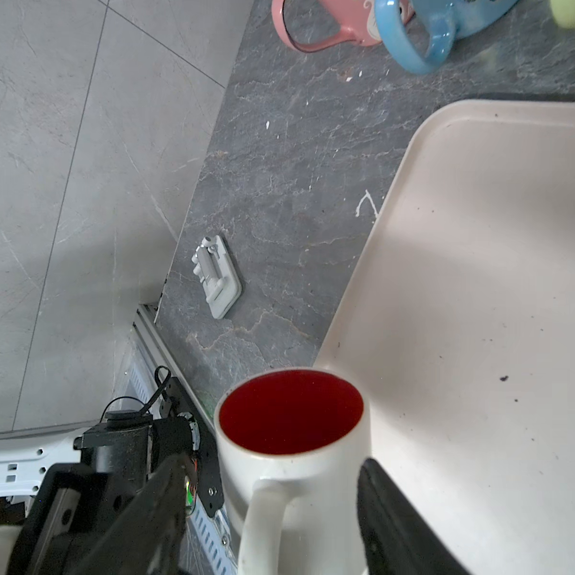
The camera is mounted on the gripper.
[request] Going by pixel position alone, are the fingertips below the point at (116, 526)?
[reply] no
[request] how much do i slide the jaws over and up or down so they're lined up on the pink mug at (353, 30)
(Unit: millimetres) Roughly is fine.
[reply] right: 84; up: 155
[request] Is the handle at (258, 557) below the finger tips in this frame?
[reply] yes
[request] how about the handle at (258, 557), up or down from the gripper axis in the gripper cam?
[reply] down
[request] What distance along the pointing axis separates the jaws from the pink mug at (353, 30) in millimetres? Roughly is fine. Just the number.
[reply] 317
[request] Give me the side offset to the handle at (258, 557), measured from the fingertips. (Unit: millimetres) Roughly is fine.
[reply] left: 3
